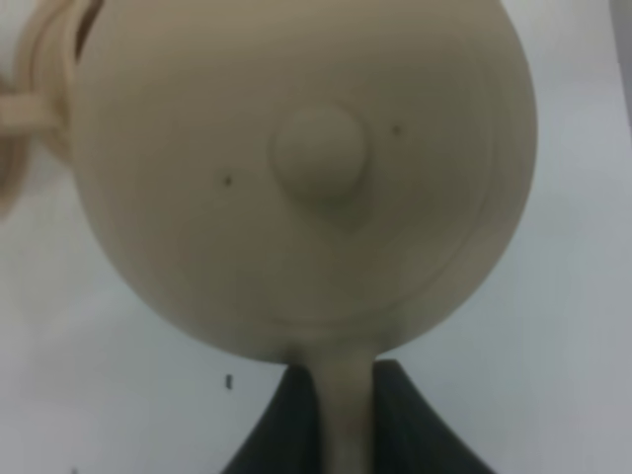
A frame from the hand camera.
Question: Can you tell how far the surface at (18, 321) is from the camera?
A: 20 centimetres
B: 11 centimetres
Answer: A

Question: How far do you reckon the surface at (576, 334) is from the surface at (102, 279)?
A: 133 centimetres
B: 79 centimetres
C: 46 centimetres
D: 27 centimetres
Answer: D

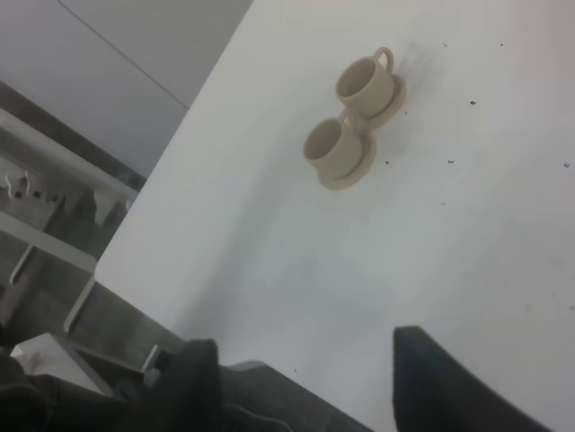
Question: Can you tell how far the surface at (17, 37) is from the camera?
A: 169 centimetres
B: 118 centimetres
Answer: A

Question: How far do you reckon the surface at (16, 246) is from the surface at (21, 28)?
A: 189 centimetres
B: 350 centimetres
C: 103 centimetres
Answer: A

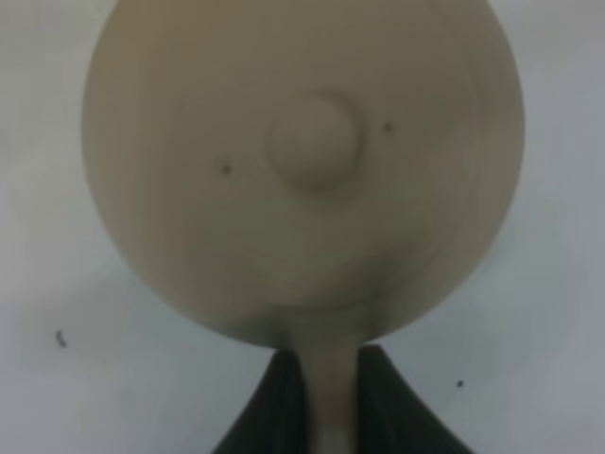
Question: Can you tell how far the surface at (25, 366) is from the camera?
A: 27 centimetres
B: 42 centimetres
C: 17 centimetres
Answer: C

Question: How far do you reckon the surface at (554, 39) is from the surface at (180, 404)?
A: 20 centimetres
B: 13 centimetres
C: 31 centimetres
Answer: A

